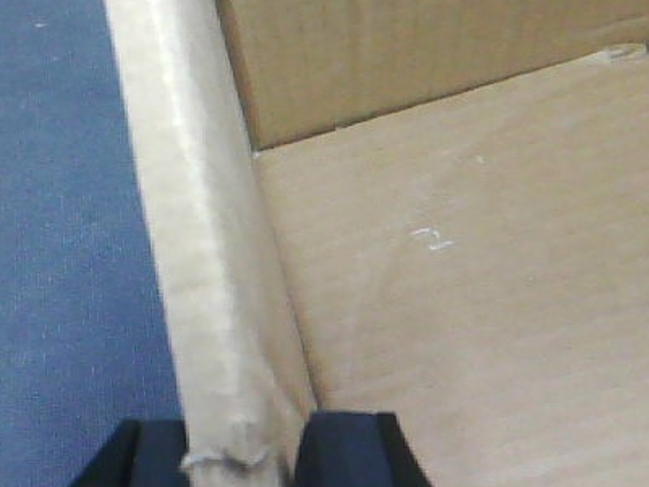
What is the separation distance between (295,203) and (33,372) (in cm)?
17.4

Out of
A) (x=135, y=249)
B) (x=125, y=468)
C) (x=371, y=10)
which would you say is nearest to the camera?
(x=125, y=468)

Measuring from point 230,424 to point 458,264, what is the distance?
0.23 meters

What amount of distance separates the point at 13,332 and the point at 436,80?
24.9cm

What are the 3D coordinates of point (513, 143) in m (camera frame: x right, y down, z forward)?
(0.074, -0.040, 0.326)

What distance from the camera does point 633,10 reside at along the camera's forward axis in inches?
12.55

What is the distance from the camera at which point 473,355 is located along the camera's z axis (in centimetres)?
29.4

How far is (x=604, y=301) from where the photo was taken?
0.30 meters

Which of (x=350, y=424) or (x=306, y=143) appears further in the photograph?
(x=306, y=143)

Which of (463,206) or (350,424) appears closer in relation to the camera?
(350,424)

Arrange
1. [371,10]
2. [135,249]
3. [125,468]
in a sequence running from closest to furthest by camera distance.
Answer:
[125,468] → [371,10] → [135,249]

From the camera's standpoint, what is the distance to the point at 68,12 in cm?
52.1

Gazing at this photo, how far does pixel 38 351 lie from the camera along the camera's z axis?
0.40m

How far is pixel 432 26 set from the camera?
0.964 ft

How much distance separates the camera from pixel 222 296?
9.7cm

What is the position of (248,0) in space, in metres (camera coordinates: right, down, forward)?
(-0.025, -0.078, 0.257)

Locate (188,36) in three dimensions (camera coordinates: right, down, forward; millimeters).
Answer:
(-20, -31, 118)

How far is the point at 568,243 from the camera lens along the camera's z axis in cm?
31.0

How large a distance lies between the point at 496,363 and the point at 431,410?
0.095 feet

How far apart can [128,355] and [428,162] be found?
6.67 inches

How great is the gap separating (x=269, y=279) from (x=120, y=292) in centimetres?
26.3

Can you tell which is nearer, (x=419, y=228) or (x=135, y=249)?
(x=419, y=228)

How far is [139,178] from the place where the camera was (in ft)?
0.33
